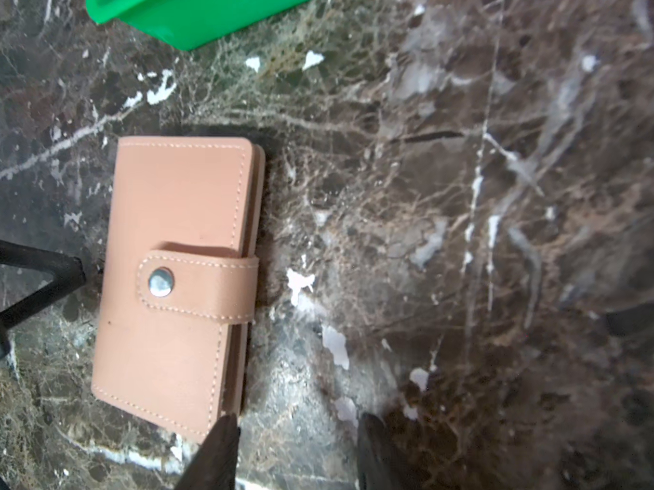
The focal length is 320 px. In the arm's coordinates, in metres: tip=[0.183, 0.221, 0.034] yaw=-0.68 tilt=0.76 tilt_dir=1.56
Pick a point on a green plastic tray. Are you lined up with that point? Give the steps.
Green plastic tray: at (190, 1)
Where the gripper would land, going straight down: (324, 407)
Error right in the picture ~ -0.037 m
Error up in the picture ~ 0.136 m
Picture right, in the arm's axes = (cos(yaw), sin(yaw)) = (cos(-0.68), sin(-0.68)) = (0.778, -0.629)
Picture up, in the arm's axes = (-sin(yaw), cos(yaw)) = (0.629, 0.778)
Move = error right * picture right + error up * picture up = -0.037 * (0.778, -0.629) + 0.136 * (0.629, 0.778) = (0.057, 0.129) m
Target = tip + move = (0.183, 0.221) + (0.057, 0.129) = (0.240, 0.350) m
Length of the move = sqrt(0.057**2 + 0.129**2) = 0.141 m
Lined up (within 0.02 m)? 0.141 >= 0.02, so no
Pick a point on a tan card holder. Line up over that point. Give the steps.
Tan card holder: at (183, 223)
Where the gripper would land, going straight down: (324, 407)
Error right in the picture ~ -0.047 m
Error up in the picture ~ 0.062 m
Picture right, in the arm's axes = (cos(yaw), sin(yaw)) = (cos(-0.68), sin(-0.68)) = (0.778, -0.629)
Picture up, in the arm's axes = (-sin(yaw), cos(yaw)) = (0.629, 0.778)
Move = error right * picture right + error up * picture up = -0.047 * (0.778, -0.629) + 0.062 * (0.629, 0.778) = (0.002, 0.078) m
Target = tip + move = (0.183, 0.221) + (0.002, 0.078) = (0.185, 0.299) m
Length of the move = sqrt(0.002**2 + 0.078**2) = 0.078 m
Already lined up (within 0.02 m)? 0.078 >= 0.02, so no
